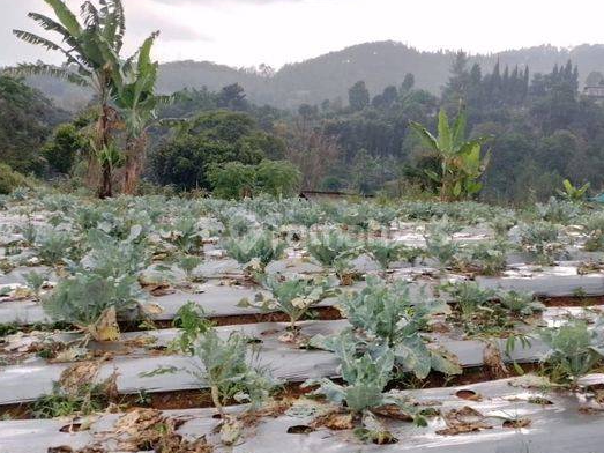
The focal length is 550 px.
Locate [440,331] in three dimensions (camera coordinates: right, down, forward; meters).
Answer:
(0.66, 0.50, 2.59)

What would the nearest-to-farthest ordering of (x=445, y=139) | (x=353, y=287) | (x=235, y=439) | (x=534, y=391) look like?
(x=235, y=439), (x=534, y=391), (x=353, y=287), (x=445, y=139)

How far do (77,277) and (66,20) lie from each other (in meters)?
12.2

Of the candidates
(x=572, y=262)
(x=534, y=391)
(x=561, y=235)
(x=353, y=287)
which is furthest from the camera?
(x=561, y=235)

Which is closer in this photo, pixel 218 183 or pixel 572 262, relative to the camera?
pixel 572 262

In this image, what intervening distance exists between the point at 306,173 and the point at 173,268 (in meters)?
48.2

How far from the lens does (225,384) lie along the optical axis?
1.91 meters

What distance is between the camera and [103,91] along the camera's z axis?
13920 millimetres

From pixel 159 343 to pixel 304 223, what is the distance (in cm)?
351

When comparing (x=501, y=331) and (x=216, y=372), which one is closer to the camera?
(x=216, y=372)

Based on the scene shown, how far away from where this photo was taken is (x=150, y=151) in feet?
131

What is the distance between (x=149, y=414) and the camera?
1.78m

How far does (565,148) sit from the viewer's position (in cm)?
5027

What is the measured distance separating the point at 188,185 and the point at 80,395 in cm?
3416

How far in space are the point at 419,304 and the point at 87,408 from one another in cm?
131

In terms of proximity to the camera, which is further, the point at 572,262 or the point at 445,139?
the point at 445,139

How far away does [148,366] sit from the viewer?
216 cm

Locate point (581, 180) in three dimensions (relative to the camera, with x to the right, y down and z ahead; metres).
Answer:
(24.59, -4.02, 47.08)

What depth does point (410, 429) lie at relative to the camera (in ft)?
5.48

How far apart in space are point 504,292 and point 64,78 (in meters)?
13.8

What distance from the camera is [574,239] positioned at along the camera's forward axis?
531 centimetres

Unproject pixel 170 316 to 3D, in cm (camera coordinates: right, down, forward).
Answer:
(-66, 45, 283)

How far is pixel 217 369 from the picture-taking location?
1.94 metres
